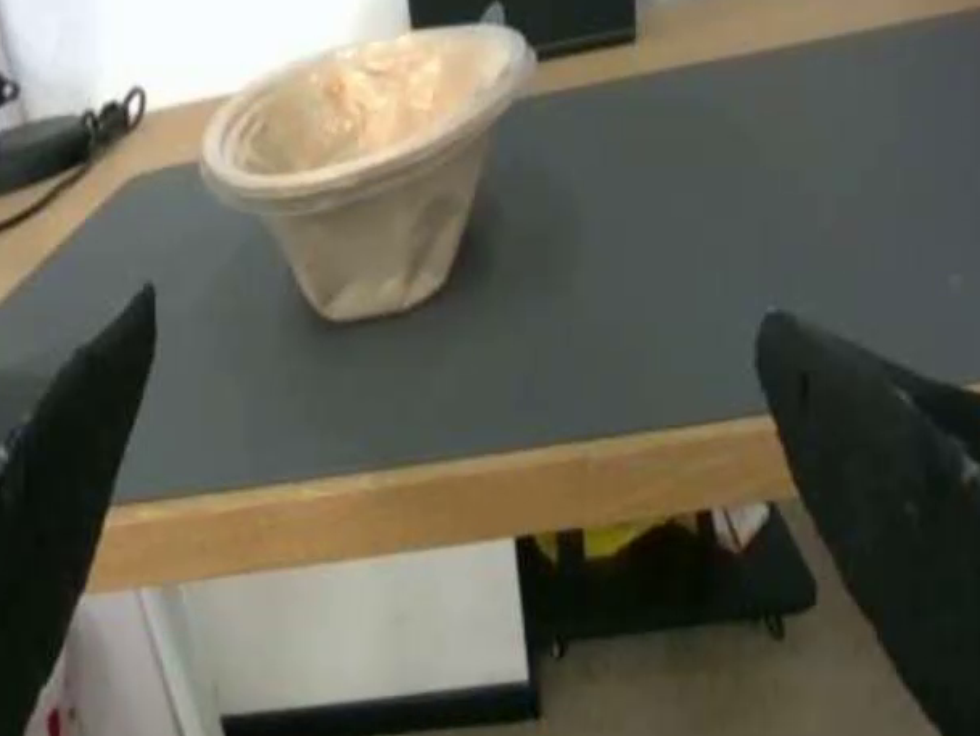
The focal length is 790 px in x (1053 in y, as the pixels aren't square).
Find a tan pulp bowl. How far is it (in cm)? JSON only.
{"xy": [391, 171], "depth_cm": 28.8}
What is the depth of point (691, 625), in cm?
120.9
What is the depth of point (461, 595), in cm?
114.4
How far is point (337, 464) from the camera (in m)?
0.280
